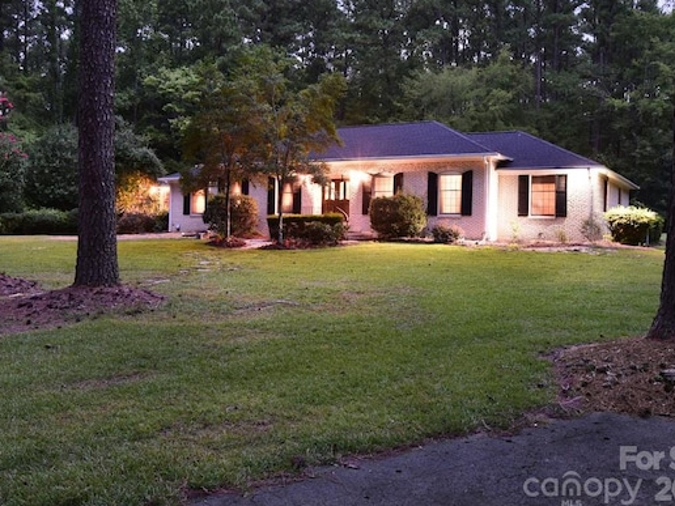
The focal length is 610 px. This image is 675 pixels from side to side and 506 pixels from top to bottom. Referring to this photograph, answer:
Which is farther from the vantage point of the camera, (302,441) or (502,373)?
(502,373)

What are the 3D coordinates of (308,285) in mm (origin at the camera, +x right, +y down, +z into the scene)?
(-447, 496, 9251)

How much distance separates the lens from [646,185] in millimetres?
29934

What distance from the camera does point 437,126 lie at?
69.8ft

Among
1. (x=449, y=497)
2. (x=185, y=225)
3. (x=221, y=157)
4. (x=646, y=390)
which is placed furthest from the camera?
(x=185, y=225)

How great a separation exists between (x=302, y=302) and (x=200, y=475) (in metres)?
4.95

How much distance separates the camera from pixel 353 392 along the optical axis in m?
3.95

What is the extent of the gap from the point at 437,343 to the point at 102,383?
2.77m

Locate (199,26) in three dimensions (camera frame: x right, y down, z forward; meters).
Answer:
(-7.72, -12.67, 33.81)

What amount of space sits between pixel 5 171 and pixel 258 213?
11.6 m

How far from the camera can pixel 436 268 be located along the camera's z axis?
11463 mm

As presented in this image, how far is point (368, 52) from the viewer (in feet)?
118

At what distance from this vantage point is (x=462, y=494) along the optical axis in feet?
8.51

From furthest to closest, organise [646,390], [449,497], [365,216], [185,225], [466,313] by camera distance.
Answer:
[185,225]
[365,216]
[466,313]
[646,390]
[449,497]

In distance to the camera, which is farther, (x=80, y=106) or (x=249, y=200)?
(x=249, y=200)

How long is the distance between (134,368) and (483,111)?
2905 centimetres

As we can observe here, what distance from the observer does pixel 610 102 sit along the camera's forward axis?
30332 millimetres

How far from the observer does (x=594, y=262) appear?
12735 mm

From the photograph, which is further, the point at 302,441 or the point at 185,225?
the point at 185,225

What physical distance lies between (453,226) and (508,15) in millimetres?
25491

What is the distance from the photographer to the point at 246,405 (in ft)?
12.1

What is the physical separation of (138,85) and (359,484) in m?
33.8

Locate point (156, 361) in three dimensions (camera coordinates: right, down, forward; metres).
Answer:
(-1.42, 0.85, 4.79)
